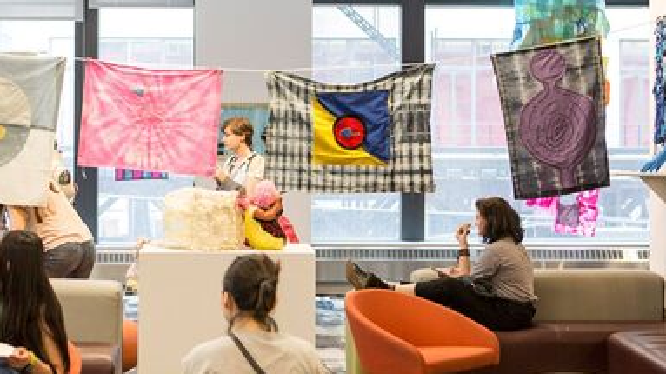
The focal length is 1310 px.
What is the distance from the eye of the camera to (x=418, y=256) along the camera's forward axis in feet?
42.5

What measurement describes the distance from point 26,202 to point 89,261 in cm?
58

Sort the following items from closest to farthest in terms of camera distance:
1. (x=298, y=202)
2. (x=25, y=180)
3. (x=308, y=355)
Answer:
(x=308, y=355) < (x=25, y=180) < (x=298, y=202)

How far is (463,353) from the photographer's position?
23.5 feet

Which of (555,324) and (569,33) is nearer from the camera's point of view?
(555,324)

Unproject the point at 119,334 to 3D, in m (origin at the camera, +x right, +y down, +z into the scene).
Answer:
(-1.19, 0.82, 7.24)

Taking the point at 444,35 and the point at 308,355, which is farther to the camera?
the point at 444,35

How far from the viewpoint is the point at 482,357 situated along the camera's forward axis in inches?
284

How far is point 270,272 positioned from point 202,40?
8.48 meters

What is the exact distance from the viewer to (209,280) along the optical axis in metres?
6.58

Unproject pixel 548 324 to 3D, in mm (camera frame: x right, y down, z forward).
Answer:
(1288, 821, 8071)

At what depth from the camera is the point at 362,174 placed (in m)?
8.83

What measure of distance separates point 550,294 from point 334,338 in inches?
92.6

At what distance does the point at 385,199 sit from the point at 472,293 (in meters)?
5.57

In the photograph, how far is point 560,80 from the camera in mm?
8196

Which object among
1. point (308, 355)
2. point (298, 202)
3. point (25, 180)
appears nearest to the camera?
point (308, 355)

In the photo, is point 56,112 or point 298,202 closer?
point 56,112

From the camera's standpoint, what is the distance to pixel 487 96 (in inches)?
525

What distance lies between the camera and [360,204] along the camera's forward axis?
13.2 meters

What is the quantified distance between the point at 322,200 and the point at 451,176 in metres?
1.33

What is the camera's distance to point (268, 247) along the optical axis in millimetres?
6772

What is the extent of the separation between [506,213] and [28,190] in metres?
2.82

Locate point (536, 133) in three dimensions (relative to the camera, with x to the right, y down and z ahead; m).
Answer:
(1.26, -0.34, 8.29)
